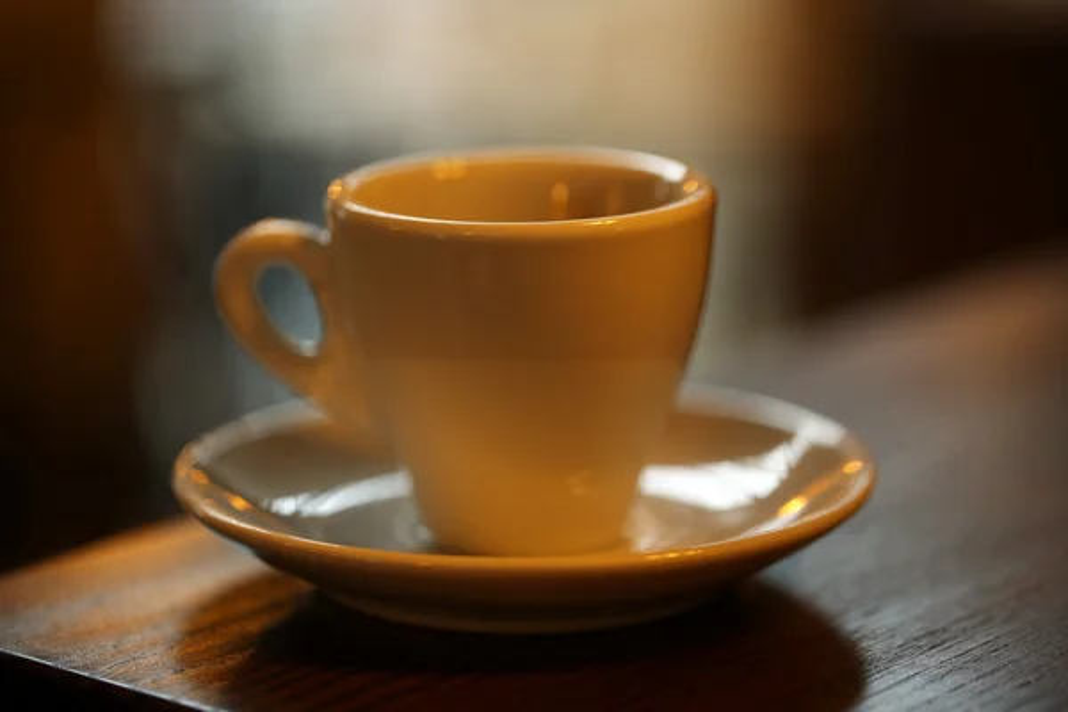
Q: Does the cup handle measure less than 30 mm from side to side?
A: Yes
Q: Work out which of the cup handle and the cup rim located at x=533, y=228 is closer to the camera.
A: The cup rim
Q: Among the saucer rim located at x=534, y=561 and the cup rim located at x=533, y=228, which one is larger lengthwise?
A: The saucer rim
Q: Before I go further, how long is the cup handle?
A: 38 mm
